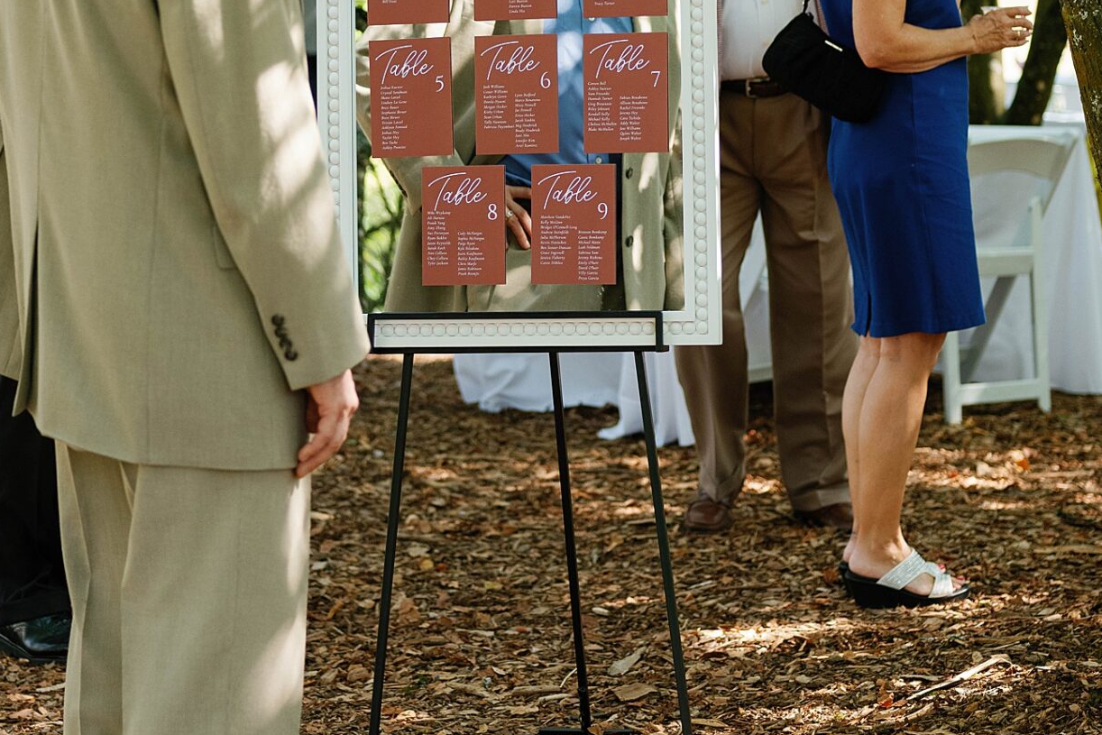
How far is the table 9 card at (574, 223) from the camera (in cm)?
385.0
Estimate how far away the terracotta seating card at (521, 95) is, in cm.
384.2
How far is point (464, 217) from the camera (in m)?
3.861
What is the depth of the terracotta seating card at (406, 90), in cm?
386.3
